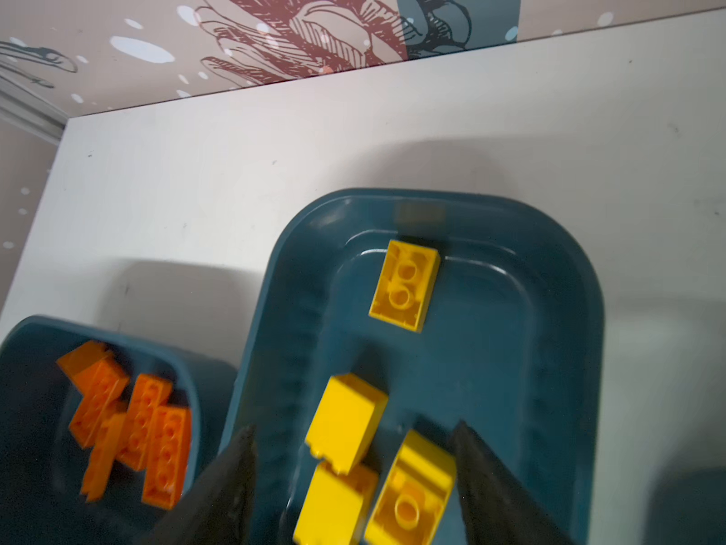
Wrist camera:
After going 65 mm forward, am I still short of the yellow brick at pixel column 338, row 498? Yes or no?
no
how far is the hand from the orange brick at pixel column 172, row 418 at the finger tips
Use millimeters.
226 mm
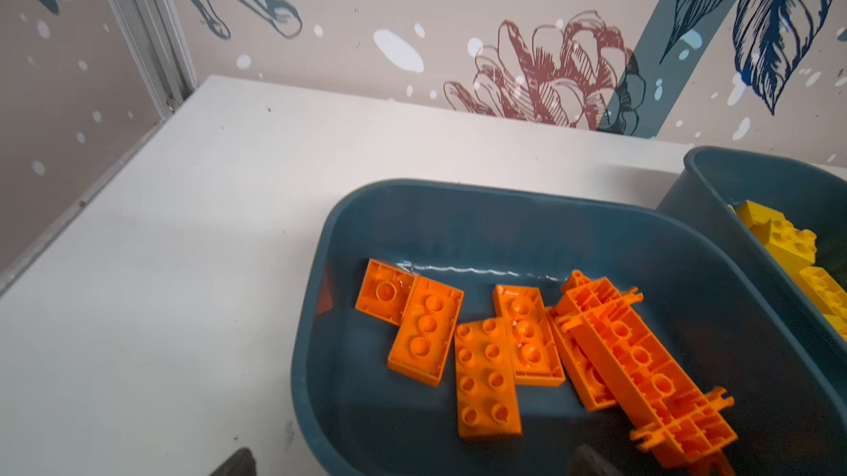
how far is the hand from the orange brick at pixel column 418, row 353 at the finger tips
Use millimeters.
99 mm
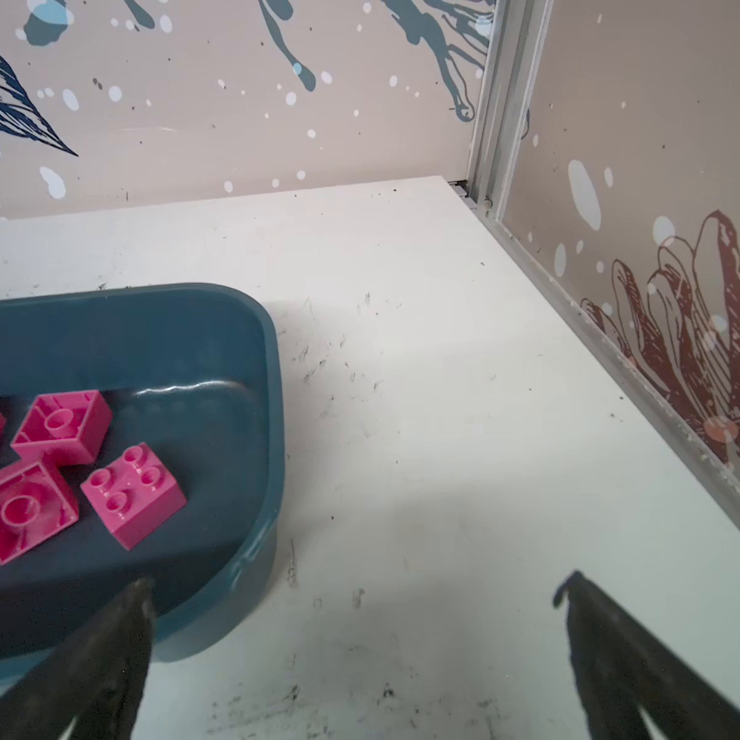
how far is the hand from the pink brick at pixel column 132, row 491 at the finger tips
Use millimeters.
144 mm
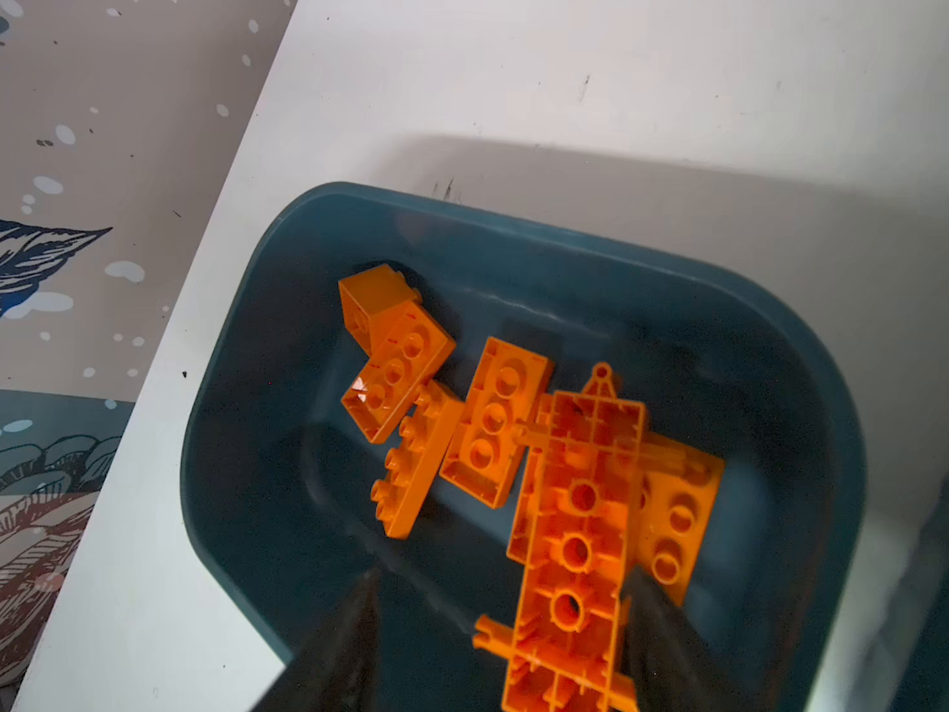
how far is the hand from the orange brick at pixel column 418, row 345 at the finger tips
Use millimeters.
143 mm
